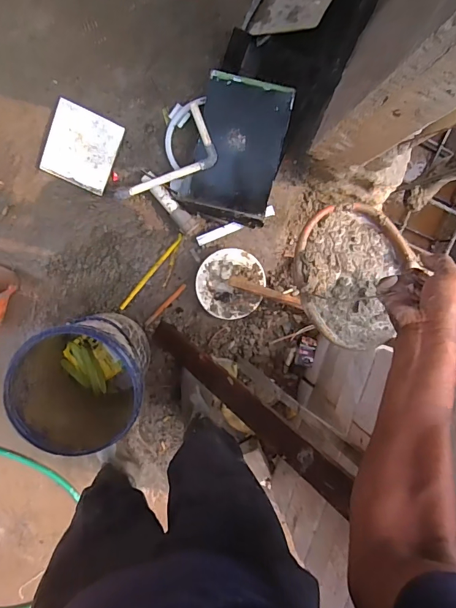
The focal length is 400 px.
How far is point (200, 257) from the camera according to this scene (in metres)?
1.35

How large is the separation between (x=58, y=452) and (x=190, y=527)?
475mm

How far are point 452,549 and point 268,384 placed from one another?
3.234 ft

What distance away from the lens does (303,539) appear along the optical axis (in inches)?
44.47

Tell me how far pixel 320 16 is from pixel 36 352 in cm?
109.9

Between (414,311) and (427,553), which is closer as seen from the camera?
(427,553)

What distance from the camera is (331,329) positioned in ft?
2.42

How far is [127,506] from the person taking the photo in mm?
856

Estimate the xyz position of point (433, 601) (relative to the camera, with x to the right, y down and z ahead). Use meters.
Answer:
(0.143, 0.208, 0.278)

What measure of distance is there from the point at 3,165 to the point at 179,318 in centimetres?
73.6

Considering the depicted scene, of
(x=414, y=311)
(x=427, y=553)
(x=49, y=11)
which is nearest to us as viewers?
(x=427, y=553)

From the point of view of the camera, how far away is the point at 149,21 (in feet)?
3.81

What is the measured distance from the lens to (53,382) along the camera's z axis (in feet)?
3.87

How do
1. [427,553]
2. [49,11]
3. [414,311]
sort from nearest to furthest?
1. [427,553]
2. [414,311]
3. [49,11]

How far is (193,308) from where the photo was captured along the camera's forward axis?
52.51 inches

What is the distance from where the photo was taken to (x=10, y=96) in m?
1.21

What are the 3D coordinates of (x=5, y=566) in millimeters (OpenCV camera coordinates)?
(-755, 890, 1353)

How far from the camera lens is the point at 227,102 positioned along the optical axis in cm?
116.5

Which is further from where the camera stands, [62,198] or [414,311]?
[62,198]

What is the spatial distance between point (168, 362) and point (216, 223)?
1.605 ft

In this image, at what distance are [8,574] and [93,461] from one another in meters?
0.48

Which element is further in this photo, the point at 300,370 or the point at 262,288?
the point at 300,370

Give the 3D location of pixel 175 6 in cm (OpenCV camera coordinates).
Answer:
(-15.2, -86.1, 115.2)
